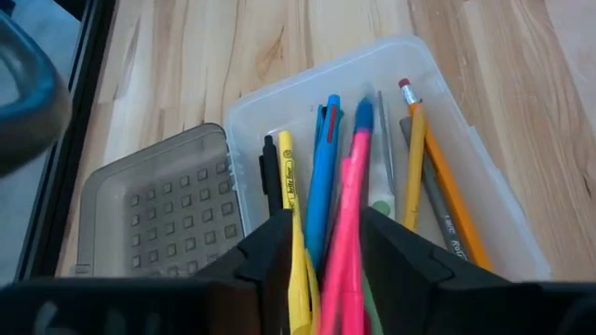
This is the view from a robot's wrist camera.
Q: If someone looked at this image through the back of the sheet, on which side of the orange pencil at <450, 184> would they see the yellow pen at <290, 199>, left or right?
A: Right
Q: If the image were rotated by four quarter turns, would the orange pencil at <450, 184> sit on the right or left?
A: Right
